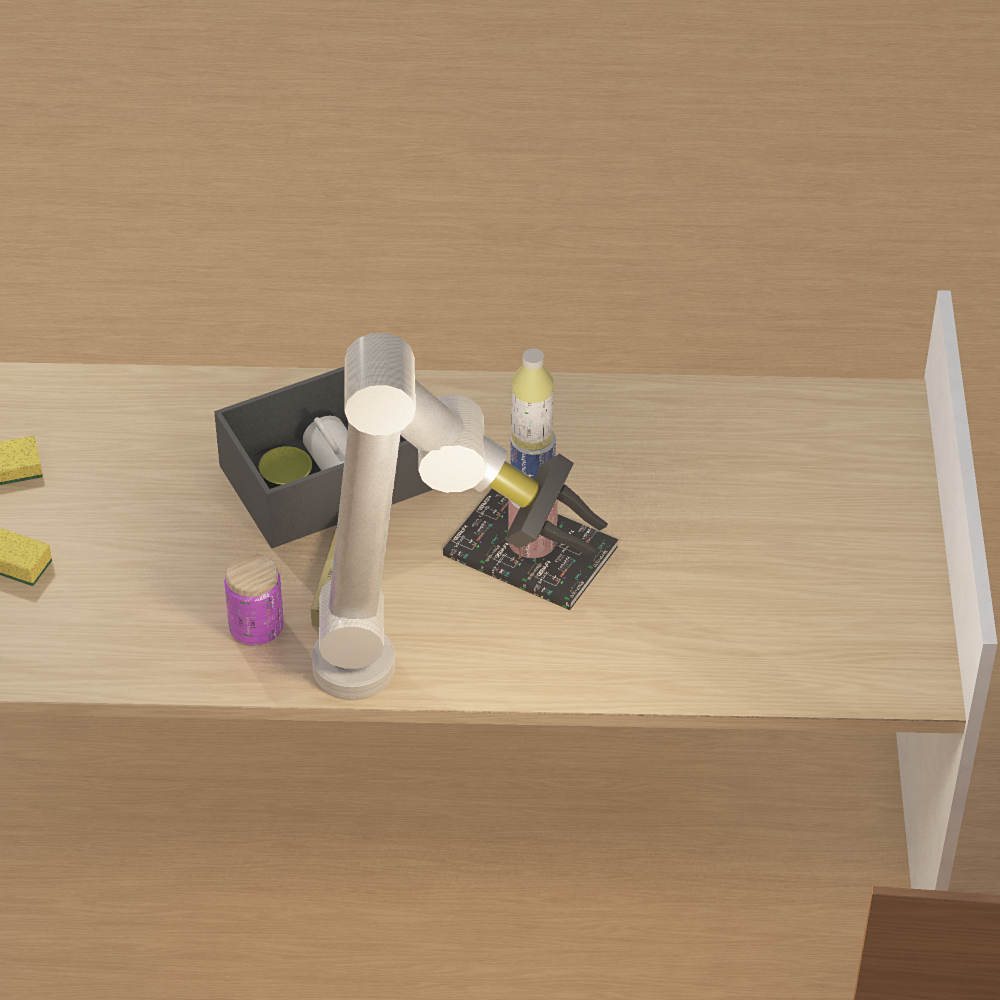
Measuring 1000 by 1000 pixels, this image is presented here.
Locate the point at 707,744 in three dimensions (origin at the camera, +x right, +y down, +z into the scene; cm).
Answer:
(35.6, 42.0, 482.3)

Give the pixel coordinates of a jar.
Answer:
(253,599)

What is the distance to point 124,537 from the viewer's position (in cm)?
431.0

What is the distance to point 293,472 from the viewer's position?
4.399 metres

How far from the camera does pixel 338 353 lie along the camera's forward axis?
5497 millimetres

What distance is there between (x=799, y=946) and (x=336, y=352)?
63.43 inches

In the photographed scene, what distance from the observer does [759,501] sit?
172.01 inches

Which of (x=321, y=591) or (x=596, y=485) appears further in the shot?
(x=596, y=485)

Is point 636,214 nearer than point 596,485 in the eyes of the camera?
No

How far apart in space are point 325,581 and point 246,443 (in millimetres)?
324

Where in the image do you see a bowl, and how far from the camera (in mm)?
[285, 465], 4409 mm

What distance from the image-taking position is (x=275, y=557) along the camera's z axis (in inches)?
168.61

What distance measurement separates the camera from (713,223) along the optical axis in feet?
18.937

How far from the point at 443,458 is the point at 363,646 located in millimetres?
343

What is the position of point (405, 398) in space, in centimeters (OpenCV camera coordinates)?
(-12.3, -13.2, 366.5)

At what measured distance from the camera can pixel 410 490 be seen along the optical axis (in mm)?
4359

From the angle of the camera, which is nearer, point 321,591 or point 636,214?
point 321,591

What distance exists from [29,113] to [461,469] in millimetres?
2487

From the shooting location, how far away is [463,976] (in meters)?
4.492
